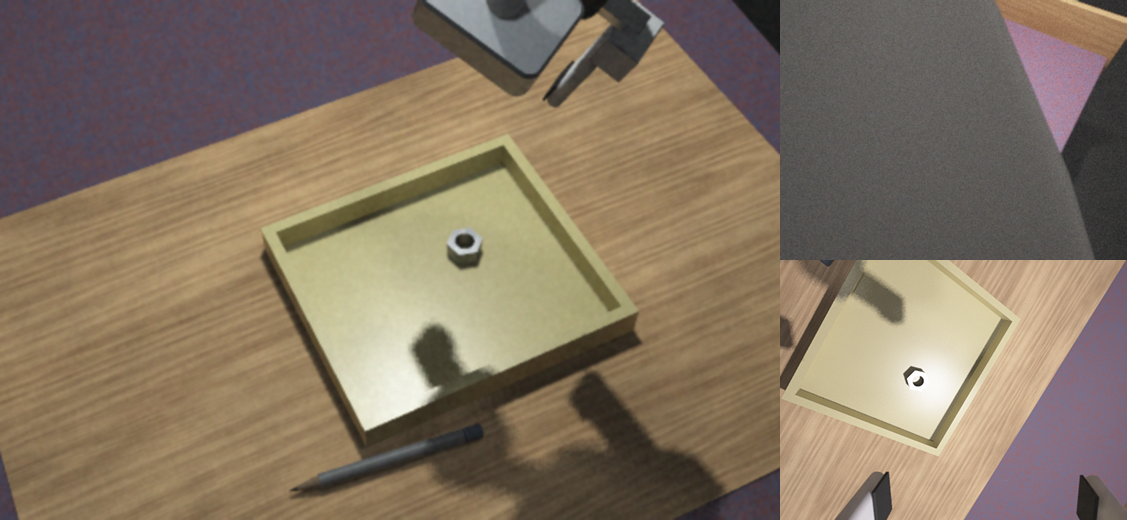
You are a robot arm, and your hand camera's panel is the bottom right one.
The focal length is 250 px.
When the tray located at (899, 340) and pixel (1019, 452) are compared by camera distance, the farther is pixel (1019, 452).
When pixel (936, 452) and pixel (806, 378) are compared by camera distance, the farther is pixel (936, 452).
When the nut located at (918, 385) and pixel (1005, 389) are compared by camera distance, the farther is pixel (1005, 389).
